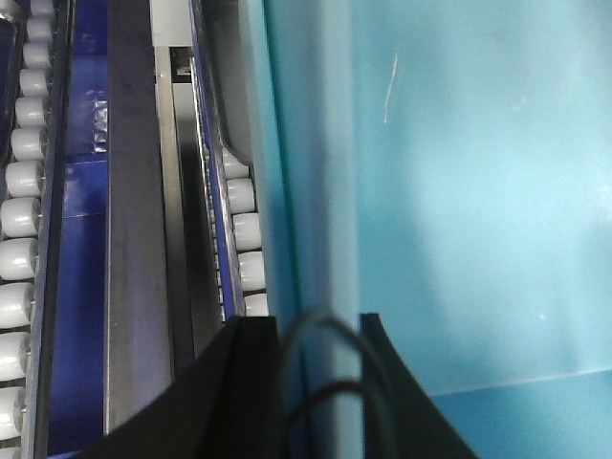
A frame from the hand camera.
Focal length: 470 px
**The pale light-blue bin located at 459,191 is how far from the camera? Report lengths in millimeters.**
Approximately 200 mm.

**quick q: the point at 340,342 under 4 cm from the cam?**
No.

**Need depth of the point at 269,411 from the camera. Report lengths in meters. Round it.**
That's 0.08 m.

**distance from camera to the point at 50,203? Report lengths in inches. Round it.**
It's about 15 in away.

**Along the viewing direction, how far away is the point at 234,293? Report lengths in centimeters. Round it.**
The depth is 38 cm.

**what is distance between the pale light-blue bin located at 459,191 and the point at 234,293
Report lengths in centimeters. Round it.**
approx 22 cm

